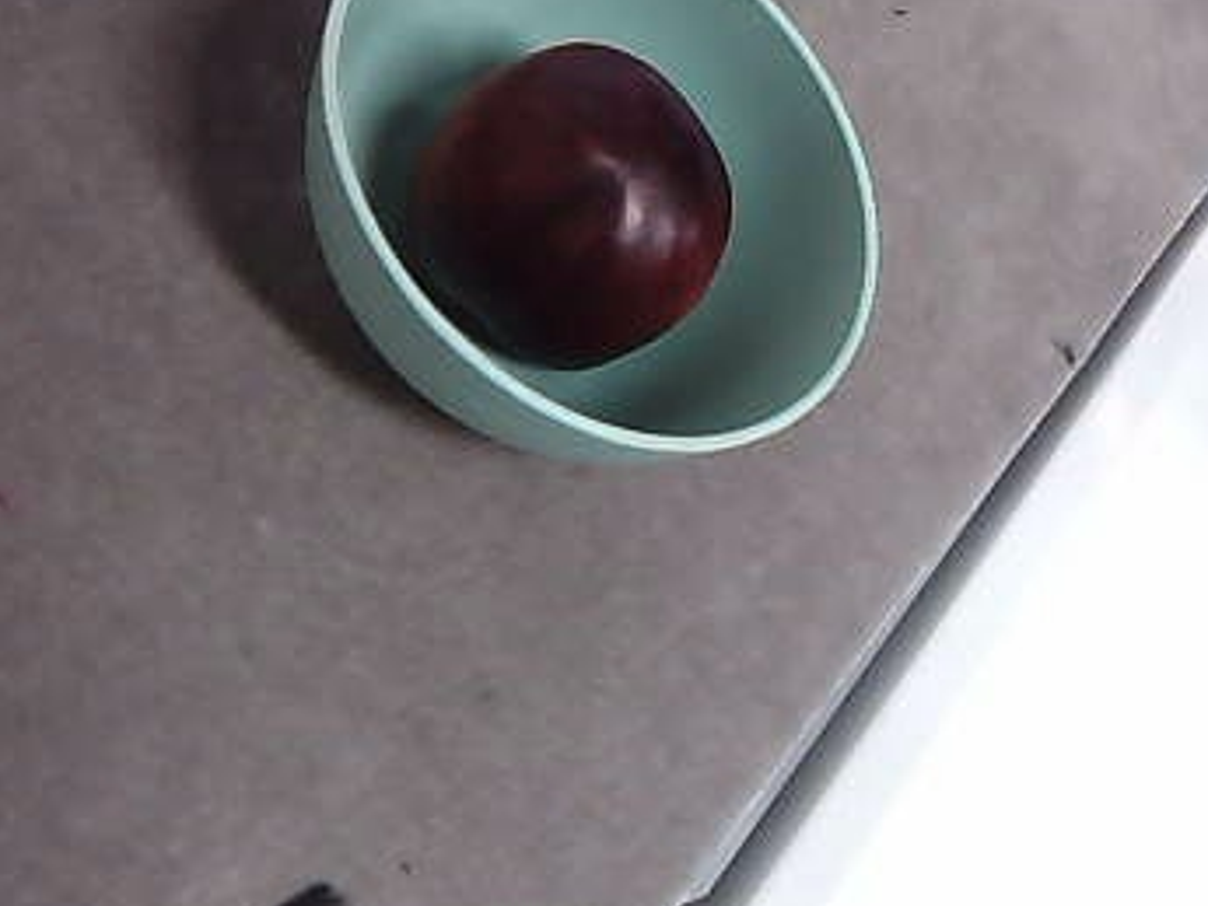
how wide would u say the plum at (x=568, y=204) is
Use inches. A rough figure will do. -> 2 in
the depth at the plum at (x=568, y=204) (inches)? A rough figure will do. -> 12 in
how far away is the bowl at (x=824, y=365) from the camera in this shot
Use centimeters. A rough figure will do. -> 32 cm
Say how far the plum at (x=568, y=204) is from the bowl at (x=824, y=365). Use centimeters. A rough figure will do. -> 6 cm
